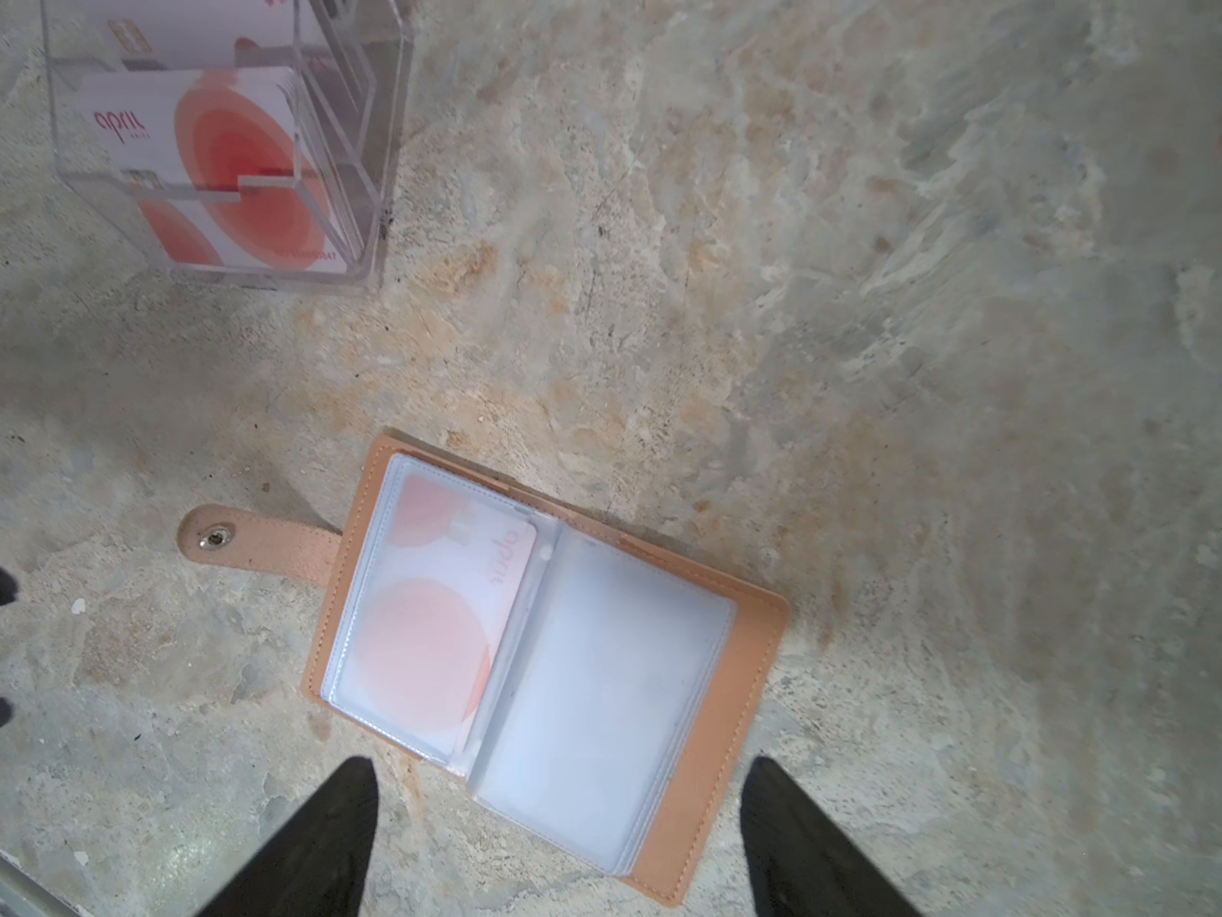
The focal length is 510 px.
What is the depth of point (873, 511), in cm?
16.5
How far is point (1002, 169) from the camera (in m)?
0.16
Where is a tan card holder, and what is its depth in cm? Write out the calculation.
Pixel: (557, 663)
Edge pixels: (183, 520), (736, 756)
Span in the image = sqrt((736 - 183)**2 + (756 - 520)**2) = 601 px
Physical span ~ 20.9 cm
Distance = focal length * physical span / span in the image = 510 * 20.9 / 601 = 17.7 cm
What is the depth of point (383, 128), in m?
0.20
